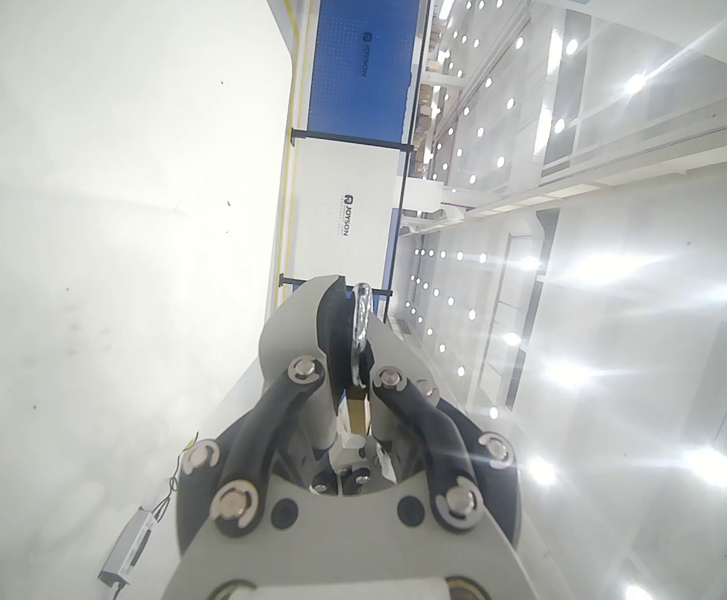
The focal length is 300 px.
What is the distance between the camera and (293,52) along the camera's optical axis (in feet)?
8.878

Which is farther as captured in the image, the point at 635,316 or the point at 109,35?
the point at 635,316

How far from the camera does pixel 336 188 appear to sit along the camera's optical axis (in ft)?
10.195

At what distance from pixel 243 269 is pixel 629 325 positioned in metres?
3.924

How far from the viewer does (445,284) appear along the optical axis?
287.98 inches

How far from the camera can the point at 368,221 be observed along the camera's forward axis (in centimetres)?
314.3

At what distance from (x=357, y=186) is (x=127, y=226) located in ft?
10.062

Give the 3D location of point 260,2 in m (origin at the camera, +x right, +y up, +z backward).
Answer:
(-0.137, 0.397, -0.379)

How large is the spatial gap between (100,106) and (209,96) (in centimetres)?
15.5

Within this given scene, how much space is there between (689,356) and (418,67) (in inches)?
142.41

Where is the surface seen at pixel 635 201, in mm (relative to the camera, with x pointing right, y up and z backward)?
(2911, 1058, -3065)

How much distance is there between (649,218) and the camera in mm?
2909

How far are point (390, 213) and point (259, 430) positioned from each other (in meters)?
3.200

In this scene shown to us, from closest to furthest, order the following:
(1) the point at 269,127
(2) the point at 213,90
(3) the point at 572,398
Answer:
(2) the point at 213,90, (1) the point at 269,127, (3) the point at 572,398

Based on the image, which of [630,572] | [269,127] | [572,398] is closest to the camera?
[269,127]

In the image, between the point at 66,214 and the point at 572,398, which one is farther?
the point at 572,398

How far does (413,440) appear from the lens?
0.075 m

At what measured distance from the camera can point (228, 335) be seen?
0.473 meters

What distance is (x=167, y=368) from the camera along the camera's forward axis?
12.08 inches

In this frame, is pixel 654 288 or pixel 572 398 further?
pixel 572 398

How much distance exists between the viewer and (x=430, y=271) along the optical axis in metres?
7.753

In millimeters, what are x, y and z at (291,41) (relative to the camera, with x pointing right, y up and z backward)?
(-637, 2296, -2589)

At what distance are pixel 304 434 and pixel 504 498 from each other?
0.055 meters
